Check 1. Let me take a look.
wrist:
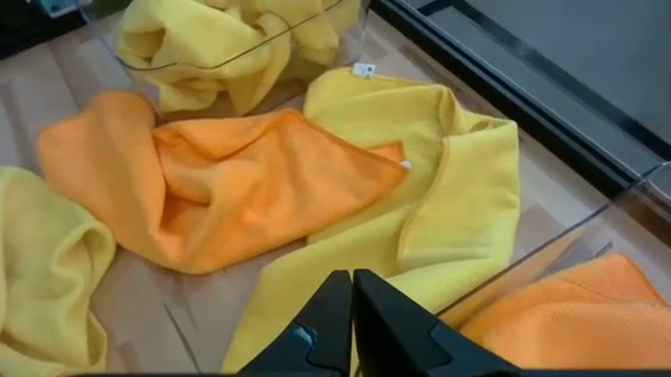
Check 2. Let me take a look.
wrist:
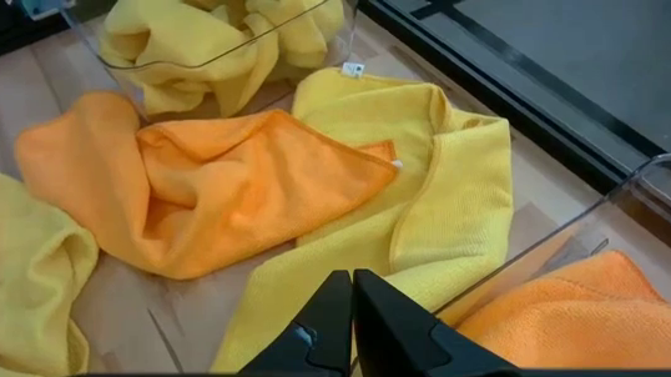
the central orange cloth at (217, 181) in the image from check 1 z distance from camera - 32 cm
